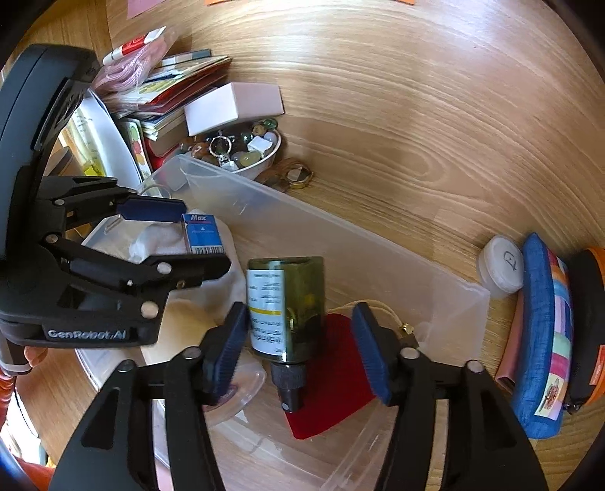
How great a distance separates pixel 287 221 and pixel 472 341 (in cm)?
13.5

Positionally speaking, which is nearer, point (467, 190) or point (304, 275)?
point (304, 275)

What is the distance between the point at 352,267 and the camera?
154mm

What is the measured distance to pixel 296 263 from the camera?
10.8cm

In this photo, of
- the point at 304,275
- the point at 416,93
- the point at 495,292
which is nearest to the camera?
the point at 304,275

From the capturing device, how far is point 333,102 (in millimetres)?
187

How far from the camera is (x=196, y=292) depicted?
0.490 ft

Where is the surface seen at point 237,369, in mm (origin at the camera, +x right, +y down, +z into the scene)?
(-30, 57, 100)

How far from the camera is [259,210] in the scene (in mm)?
165

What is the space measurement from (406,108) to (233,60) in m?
0.19

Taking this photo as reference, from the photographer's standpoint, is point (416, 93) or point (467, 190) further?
point (467, 190)

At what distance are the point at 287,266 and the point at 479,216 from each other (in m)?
0.22

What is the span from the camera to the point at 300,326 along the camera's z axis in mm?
107

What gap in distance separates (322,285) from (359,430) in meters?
0.11

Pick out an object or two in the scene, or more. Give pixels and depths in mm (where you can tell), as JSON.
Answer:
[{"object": "clear plastic bin", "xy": [416, 275]}, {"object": "white round case", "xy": [498, 267], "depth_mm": 169}, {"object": "blue pouch", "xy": [545, 335]}, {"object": "small blue Max box", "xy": [199, 234], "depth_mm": 159}, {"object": "red cloth", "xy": [333, 382], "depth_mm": 117}, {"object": "green glass bottle", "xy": [287, 302]}]

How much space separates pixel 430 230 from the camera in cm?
22.4

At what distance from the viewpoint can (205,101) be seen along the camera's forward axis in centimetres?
16.4

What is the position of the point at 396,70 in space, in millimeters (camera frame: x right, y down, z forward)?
(80, -148, 136)
